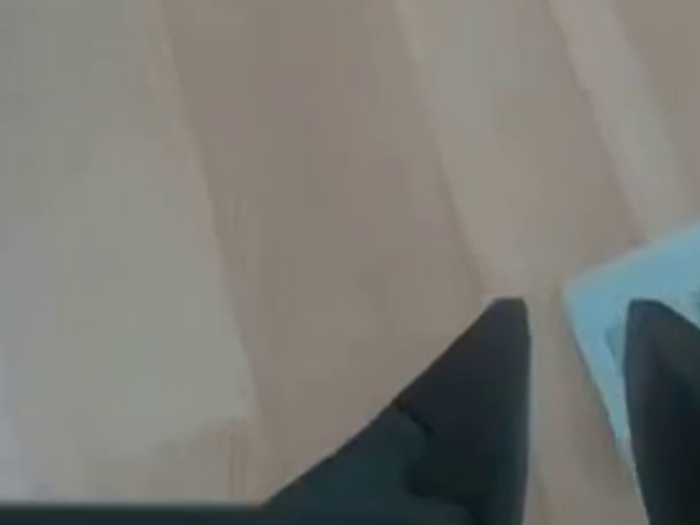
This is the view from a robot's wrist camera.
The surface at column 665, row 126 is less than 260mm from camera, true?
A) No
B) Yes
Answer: B) Yes
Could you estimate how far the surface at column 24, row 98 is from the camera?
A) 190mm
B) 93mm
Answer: A) 190mm
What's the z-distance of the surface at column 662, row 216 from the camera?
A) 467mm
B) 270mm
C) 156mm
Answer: C) 156mm
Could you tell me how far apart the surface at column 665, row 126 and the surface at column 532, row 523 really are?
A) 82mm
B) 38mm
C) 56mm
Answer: A) 82mm
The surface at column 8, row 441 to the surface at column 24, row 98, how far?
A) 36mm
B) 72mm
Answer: B) 72mm
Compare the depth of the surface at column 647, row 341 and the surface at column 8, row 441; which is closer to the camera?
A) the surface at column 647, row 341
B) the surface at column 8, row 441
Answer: A) the surface at column 647, row 341
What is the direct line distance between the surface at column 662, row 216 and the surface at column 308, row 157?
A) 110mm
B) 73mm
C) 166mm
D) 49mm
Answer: B) 73mm
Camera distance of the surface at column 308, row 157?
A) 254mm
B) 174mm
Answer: B) 174mm
